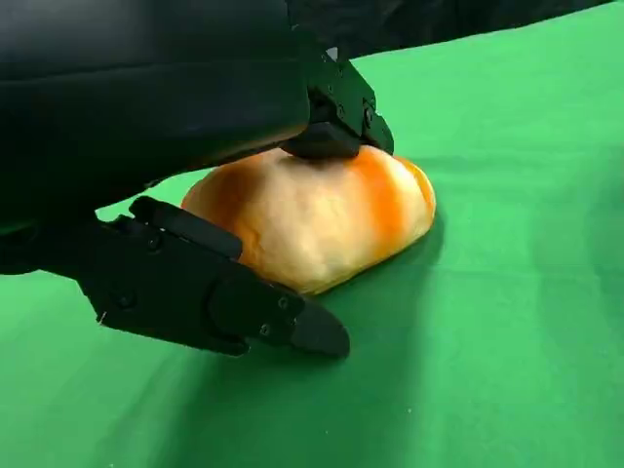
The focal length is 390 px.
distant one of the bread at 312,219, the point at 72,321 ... The point at 72,321
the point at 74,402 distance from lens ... 17.2 cm
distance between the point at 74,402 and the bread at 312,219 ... 14.0 cm
